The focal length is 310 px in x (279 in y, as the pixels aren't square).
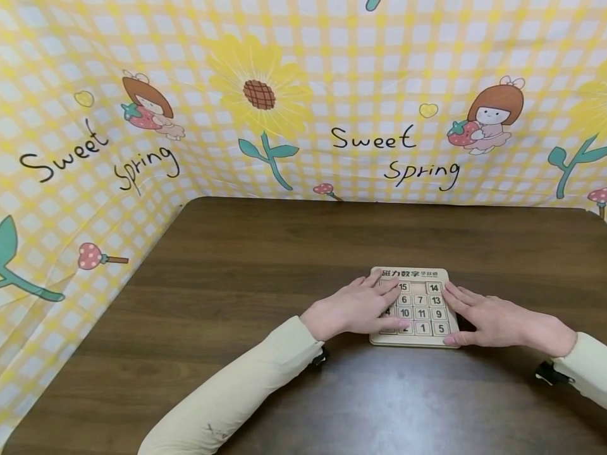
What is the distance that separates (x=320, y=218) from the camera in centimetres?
74.5

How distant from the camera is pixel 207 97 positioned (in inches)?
23.53

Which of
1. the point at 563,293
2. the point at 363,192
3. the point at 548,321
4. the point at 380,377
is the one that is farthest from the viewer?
the point at 363,192

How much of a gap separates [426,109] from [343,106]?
14.3 centimetres

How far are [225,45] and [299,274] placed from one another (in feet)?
1.442

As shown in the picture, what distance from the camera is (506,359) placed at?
433 mm

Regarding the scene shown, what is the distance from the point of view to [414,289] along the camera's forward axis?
0.539 metres

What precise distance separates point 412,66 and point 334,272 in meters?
0.419

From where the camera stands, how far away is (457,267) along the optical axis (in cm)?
56.7

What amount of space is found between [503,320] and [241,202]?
662 millimetres

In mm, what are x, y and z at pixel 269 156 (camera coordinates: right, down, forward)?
(-69, -169, 680)

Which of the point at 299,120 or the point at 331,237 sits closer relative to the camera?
the point at 299,120

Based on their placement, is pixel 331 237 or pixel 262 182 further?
pixel 262 182

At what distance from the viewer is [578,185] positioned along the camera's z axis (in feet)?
1.939

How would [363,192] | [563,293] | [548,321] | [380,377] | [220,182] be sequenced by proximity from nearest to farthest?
[548,321]
[380,377]
[563,293]
[363,192]
[220,182]

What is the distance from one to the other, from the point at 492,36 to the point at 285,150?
0.414 meters

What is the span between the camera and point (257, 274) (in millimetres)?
628

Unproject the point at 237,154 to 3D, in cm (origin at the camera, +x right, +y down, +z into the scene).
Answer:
(-13.6, -17.1, 68.7)

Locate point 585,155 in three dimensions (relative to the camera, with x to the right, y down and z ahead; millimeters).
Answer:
(559, -160, 530)

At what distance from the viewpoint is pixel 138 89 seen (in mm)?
611

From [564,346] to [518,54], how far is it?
46.6 centimetres

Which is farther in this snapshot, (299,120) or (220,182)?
(220,182)

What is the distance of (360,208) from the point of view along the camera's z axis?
0.756 metres
